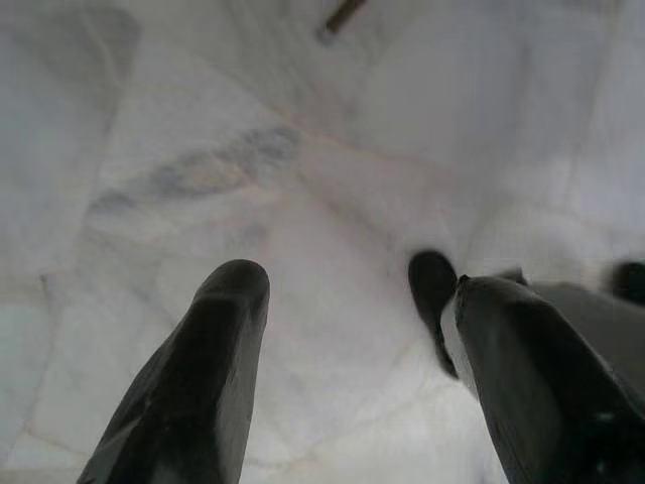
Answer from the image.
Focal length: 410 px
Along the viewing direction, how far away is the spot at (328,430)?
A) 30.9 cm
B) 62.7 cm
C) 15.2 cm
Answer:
B
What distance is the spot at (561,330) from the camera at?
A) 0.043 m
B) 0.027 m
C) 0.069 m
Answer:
C
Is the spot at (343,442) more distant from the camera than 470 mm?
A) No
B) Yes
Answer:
B
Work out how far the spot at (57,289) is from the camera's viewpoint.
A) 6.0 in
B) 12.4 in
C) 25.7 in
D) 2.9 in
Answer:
C
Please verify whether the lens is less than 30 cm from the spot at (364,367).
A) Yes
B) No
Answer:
B
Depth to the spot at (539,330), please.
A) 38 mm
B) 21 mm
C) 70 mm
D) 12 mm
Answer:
C
